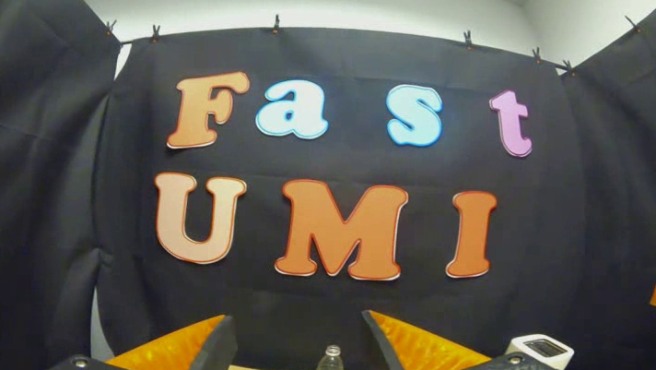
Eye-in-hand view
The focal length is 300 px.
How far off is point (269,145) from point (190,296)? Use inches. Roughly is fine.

About 25 in

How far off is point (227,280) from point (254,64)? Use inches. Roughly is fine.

About 33 in

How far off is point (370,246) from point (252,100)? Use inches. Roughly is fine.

About 25 in

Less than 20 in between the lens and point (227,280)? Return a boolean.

False

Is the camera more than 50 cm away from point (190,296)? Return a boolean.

True

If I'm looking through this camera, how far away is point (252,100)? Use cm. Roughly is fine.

About 91 cm

